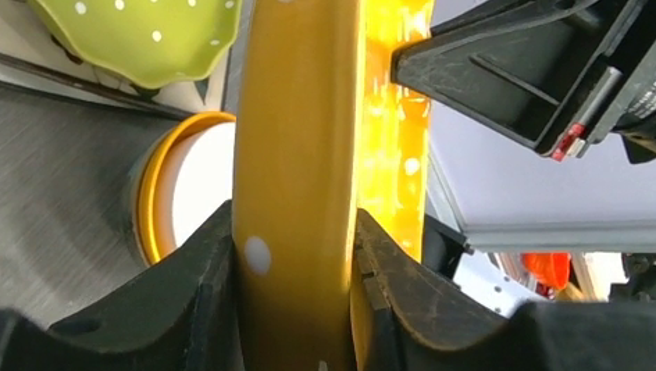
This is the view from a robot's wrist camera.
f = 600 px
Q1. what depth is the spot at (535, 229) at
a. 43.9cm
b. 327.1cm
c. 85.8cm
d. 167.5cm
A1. c. 85.8cm

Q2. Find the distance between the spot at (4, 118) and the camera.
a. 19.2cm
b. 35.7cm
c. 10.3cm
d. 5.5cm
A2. b. 35.7cm

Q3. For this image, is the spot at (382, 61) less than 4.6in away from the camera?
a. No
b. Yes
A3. a. No

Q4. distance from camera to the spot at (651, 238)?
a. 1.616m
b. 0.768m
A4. b. 0.768m

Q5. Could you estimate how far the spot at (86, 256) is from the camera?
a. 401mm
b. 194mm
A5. a. 401mm

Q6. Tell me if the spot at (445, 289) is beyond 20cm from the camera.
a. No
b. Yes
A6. a. No

